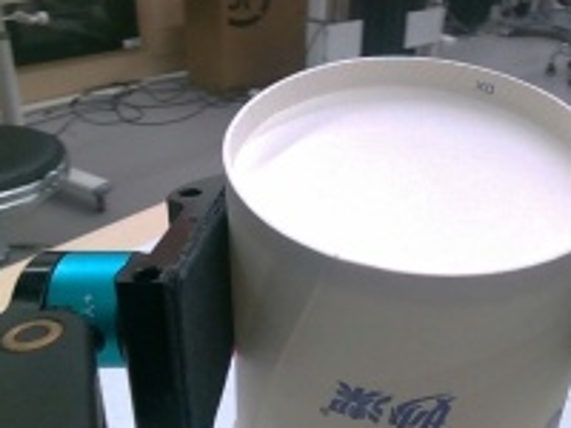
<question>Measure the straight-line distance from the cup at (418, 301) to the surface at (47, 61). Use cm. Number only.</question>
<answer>279.4</answer>
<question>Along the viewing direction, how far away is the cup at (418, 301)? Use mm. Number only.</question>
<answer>71</answer>
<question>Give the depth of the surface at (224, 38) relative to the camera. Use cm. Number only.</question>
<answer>255.9</answer>
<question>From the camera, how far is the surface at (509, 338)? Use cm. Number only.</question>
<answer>7.4</answer>
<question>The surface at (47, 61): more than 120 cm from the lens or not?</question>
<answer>yep</answer>
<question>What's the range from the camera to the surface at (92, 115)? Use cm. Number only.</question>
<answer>248.1</answer>
